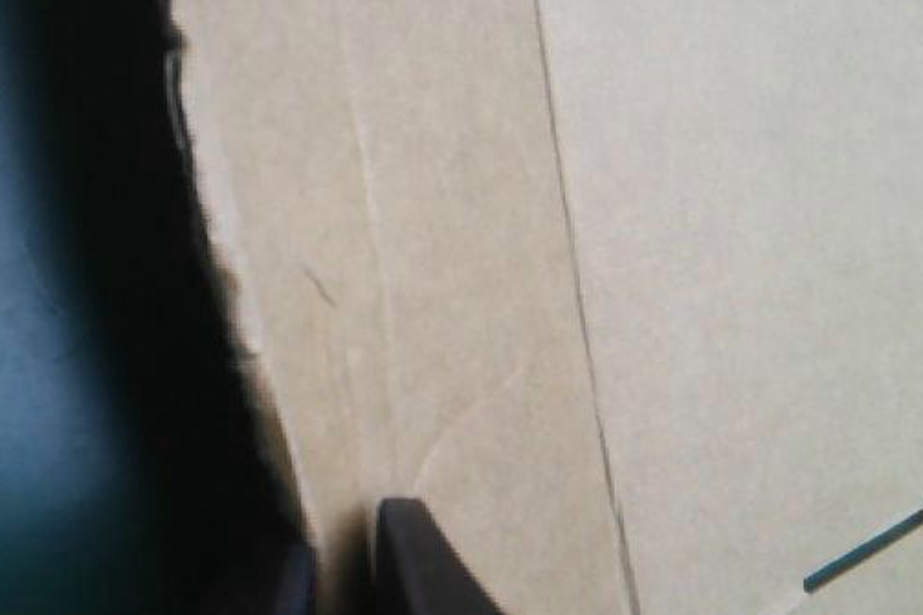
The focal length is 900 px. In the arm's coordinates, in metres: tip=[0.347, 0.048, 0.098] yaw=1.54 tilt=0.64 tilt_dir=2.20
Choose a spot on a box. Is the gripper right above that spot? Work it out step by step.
Box: at (676, 212)
Where the gripper would land: (269, 537)
Offset right in the image ≈ 0.101 m
Offset up in the image ≈ 0.056 m
Image right, in the arm's axes = (cos(yaw), sin(yaw)) = (cos(1.54), sin(1.54)) = (0.031, 1.000)
Image up, in the arm's axes = (-sin(yaw), cos(yaw)) = (-1.000, 0.031)
Move = offset right * image right + offset up * image up = 0.101 * (0.031, 1.000) + 0.056 * (-1.000, 0.031) = (-0.053, 0.103) m
New position = tip + move = (0.347, 0.048) + (-0.053, 0.103) = (0.294, 0.151) m
Length of the move = sqrt((-0.053)^2 + 0.103^2) = 0.116 m
Lined up (within 0.02 m)? 0.116 >= 0.02, so no
